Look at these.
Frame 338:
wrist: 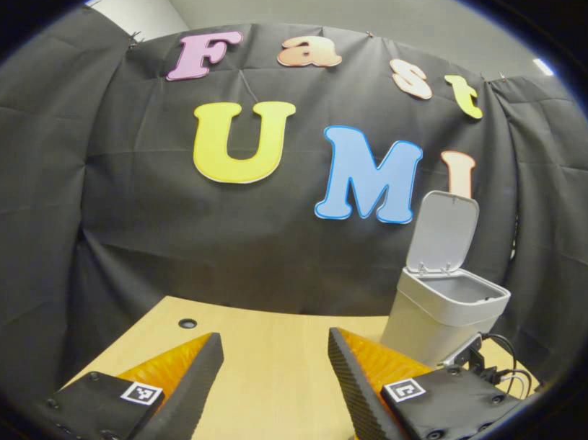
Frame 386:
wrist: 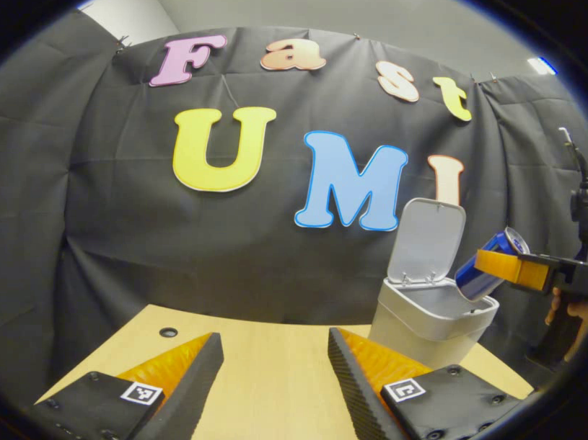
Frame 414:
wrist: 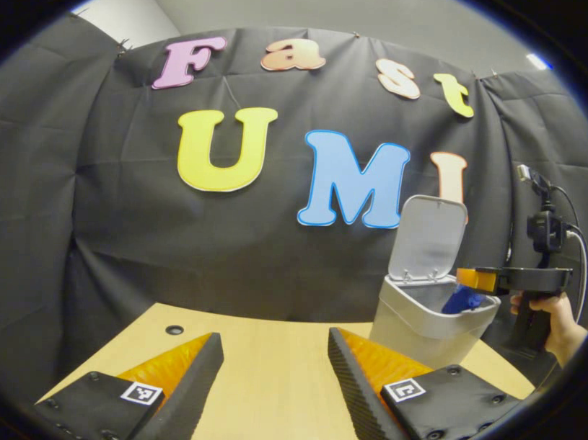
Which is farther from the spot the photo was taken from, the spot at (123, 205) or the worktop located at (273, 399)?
The spot at (123, 205)
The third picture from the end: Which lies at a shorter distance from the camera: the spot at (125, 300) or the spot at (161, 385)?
The spot at (161, 385)
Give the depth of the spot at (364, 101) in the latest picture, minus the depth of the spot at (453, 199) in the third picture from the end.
9.5 inches
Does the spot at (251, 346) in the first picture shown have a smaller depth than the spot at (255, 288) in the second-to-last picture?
Yes
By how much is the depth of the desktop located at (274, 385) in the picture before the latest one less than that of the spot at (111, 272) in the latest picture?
10.7 inches
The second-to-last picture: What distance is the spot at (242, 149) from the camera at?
25.8 inches
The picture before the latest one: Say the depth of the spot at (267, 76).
24.9 inches
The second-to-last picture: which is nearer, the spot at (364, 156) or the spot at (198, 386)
The spot at (198, 386)
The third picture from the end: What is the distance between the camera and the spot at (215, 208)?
27.6 inches
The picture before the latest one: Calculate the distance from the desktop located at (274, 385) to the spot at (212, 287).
16.4 inches
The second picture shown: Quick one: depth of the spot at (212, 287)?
27.9 inches
